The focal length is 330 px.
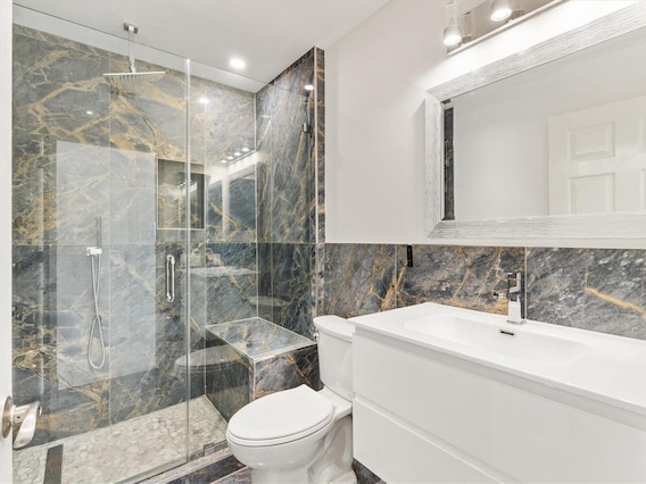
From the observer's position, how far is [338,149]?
216 centimetres

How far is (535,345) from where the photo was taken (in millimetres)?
1127

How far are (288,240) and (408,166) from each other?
1.18 meters

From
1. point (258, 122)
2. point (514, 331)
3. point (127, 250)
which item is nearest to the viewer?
point (514, 331)

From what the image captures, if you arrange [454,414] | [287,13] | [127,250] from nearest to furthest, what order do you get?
1. [454,414]
2. [287,13]
3. [127,250]

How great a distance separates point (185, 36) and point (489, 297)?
2.35m

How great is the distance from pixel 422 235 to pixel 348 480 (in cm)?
131

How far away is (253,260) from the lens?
2858 millimetres

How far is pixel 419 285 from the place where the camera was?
5.37 ft

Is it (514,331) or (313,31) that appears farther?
(313,31)

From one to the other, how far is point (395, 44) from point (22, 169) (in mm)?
2195

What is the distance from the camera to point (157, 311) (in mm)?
2267

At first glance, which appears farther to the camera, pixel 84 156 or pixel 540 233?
pixel 84 156

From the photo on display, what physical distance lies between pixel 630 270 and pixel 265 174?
2.37 m

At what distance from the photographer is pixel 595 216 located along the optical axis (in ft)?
3.45

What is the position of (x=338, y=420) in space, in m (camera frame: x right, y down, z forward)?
(0.08, 0.93, 1.69)

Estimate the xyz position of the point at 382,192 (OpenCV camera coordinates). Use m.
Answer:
(0.34, -0.28, 1.85)

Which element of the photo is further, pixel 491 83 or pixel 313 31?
pixel 313 31

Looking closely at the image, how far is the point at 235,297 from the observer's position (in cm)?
277

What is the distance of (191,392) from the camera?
2225 millimetres

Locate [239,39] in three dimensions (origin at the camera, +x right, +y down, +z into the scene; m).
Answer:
(-0.54, -1.32, 2.15)

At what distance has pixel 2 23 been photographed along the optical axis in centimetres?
59

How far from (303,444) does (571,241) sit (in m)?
1.34
